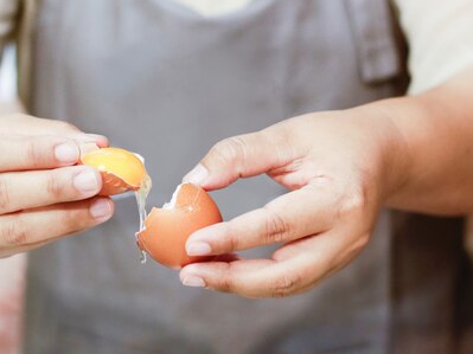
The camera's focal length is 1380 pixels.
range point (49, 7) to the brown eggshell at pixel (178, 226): 0.320 m
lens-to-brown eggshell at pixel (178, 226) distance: 0.695 m
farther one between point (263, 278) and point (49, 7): point (49, 7)
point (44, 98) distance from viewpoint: 0.984 m
